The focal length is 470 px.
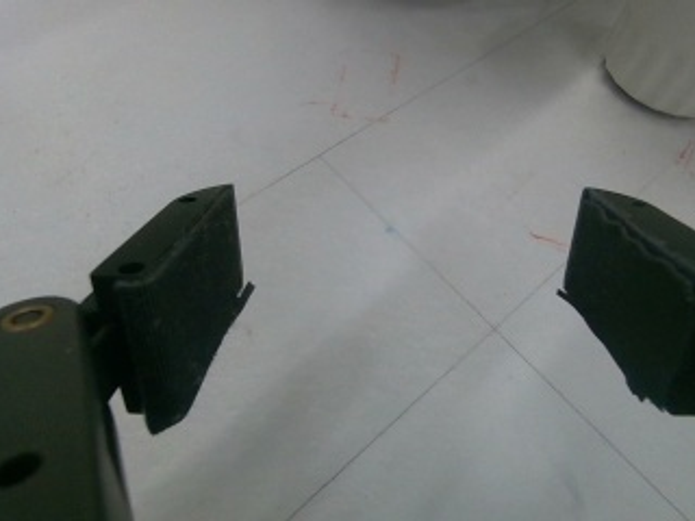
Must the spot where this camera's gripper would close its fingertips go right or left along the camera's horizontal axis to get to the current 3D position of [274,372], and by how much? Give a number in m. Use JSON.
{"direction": "left", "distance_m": 0.033}

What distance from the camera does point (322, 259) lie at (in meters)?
0.164

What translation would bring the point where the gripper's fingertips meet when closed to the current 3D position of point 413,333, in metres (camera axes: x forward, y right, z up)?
(0.044, 0.011, -0.028)

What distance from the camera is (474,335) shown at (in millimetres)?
151

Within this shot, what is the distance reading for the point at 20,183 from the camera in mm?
177

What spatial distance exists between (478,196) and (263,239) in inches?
3.22

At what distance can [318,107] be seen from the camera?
0.650ft

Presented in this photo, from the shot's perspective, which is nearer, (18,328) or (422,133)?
(18,328)

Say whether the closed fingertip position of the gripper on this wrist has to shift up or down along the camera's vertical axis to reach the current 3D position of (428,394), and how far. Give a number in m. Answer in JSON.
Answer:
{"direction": "down", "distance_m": 0.045}

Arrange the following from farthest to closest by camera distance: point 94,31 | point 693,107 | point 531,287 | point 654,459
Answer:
point 94,31
point 693,107
point 531,287
point 654,459

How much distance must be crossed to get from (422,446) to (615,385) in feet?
0.213

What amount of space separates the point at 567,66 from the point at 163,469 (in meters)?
0.228

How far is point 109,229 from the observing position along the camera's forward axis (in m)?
0.168

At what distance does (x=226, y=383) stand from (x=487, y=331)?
0.273ft

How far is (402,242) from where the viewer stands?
168 millimetres

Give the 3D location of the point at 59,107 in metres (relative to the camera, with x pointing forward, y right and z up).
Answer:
(0.195, -0.115, 0.062)

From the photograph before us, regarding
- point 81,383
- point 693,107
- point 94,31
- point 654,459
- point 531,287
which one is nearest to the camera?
point 81,383

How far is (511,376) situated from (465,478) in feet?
0.111

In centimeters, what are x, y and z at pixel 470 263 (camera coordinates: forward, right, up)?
(16.4, 4.3, -0.1)

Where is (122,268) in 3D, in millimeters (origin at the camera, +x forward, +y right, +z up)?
(78, -36, -1)

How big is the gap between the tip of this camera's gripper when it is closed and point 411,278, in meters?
0.056

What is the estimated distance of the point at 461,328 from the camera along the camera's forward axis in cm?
15.2

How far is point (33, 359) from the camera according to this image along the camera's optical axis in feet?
0.216

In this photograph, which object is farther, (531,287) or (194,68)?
(194,68)

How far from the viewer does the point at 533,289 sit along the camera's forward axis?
0.520 ft

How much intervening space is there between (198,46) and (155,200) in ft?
0.277

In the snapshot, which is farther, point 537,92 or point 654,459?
point 537,92
